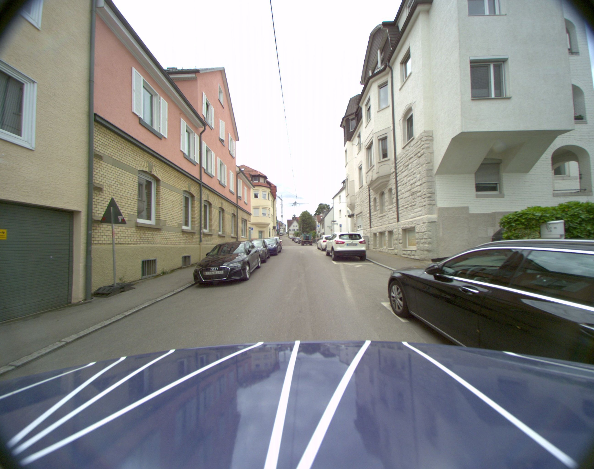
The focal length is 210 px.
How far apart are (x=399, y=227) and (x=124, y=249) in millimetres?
12477

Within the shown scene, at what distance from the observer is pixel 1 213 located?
4.19m

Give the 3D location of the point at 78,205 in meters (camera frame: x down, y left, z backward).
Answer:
(-0.82, 5.74, -5.46)

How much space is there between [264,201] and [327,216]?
20.8 meters

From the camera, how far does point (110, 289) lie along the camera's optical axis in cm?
624

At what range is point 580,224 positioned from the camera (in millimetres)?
4969

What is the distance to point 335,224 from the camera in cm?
4337

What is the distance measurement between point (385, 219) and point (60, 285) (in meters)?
14.8

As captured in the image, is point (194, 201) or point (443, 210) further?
point (194, 201)

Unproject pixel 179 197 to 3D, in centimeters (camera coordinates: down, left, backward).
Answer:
(-189, 571, -1000)

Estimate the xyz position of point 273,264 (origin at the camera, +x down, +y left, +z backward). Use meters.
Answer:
(1.58, 1.46, -12.10)

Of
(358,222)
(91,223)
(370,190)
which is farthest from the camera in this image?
(358,222)

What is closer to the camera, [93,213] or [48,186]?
[48,186]

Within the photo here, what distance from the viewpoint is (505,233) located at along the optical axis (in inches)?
218

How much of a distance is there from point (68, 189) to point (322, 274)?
25.4 ft

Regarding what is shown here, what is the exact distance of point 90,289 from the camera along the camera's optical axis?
5.68m

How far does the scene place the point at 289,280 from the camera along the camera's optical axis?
747 cm

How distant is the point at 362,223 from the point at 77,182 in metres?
18.3

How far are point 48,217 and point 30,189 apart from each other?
0.76 meters

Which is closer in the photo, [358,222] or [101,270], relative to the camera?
[101,270]

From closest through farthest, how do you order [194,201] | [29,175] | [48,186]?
1. [29,175]
2. [48,186]
3. [194,201]

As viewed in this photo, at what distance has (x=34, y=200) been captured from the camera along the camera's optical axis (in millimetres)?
4560

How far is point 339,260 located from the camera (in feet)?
40.8
